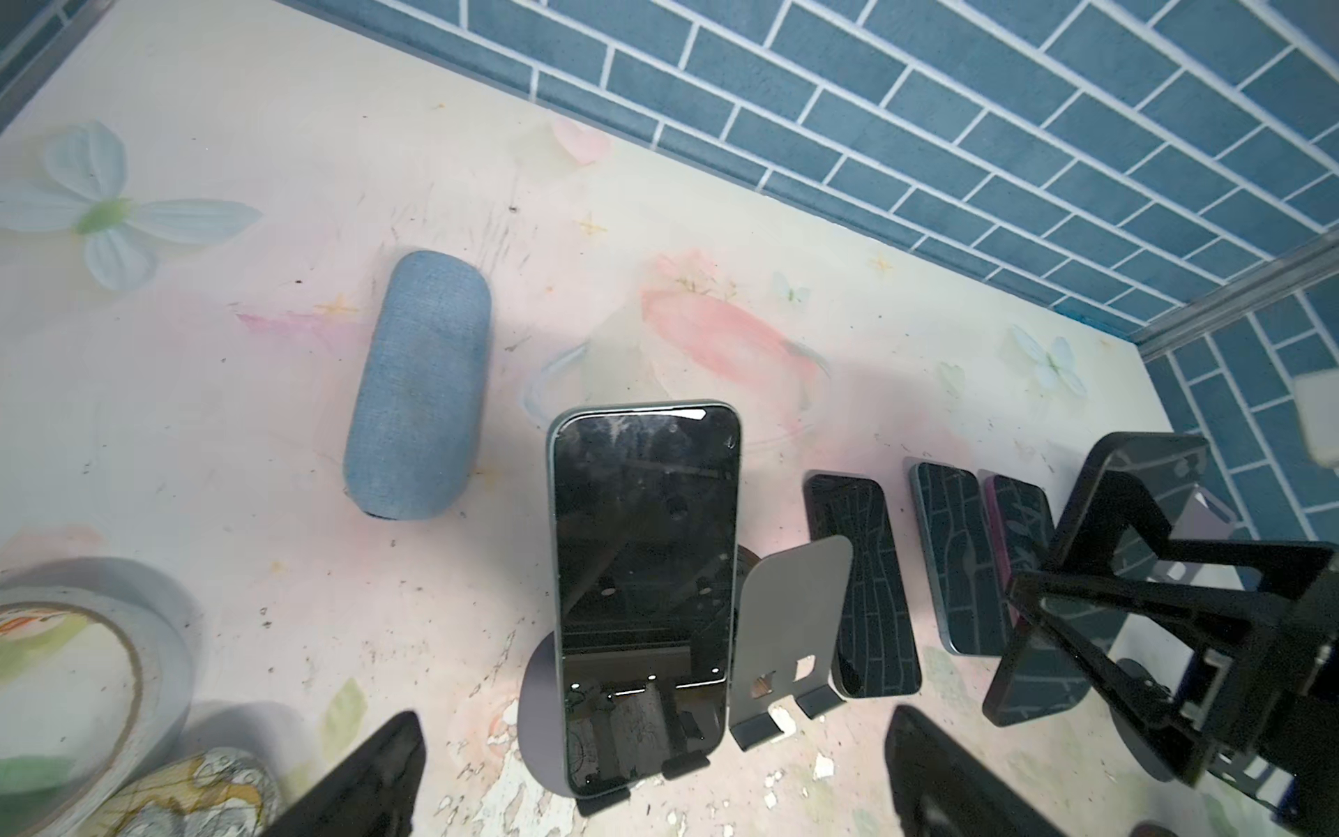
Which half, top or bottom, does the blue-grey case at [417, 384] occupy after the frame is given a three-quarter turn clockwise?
Bottom.
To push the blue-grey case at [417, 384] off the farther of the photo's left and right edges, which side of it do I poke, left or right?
Left.
